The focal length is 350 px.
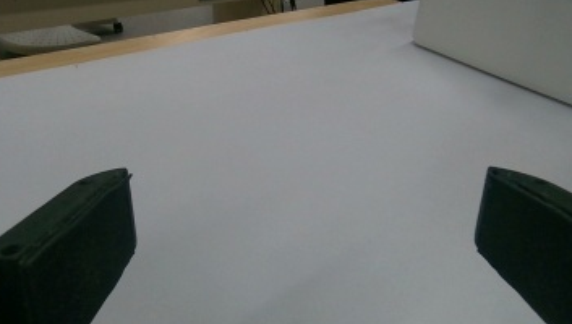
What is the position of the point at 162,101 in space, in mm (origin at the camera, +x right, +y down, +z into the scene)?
(-110, -54, 308)

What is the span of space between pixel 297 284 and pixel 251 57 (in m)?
0.283

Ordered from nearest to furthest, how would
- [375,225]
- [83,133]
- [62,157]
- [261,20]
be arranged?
[375,225], [62,157], [83,133], [261,20]

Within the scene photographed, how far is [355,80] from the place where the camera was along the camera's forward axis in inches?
14.46

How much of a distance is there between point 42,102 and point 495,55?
44.9cm

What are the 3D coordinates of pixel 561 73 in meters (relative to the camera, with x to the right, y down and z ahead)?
(0.264, -0.085, 0.348)

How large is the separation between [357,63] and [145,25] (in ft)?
6.669

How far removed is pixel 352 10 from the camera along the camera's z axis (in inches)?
23.96

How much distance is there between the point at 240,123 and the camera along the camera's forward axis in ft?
0.952

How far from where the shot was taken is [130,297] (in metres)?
0.167

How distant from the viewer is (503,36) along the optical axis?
0.373 meters

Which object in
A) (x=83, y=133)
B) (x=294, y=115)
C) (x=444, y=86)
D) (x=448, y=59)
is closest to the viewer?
(x=83, y=133)

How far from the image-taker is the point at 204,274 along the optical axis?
0.181 metres

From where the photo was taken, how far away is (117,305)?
6.42 inches

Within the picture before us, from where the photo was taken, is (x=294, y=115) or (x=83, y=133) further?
(x=294, y=115)

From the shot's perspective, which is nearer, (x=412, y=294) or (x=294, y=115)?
(x=412, y=294)

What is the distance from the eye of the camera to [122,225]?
82mm

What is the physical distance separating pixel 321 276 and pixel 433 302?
57mm

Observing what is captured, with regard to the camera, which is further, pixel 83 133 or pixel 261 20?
pixel 261 20

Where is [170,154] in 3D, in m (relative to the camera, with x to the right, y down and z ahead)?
(-0.084, -0.005, 0.252)

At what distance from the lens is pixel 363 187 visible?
0.243m

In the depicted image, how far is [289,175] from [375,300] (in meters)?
0.099

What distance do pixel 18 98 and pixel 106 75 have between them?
77 millimetres
